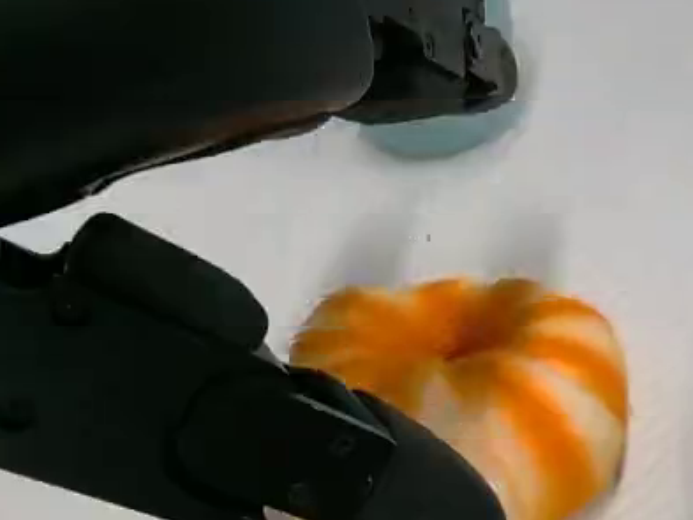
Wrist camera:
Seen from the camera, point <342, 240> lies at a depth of 12.0 inches.
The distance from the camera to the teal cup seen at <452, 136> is 12.3 inches.
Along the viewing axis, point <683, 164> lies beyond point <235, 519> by 7.2 inches.
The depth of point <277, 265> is 12.1 inches.
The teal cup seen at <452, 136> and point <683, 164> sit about 3.9 inches from each other.
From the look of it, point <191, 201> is 14.0 inches from the camera.
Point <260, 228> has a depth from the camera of 12.9 inches.
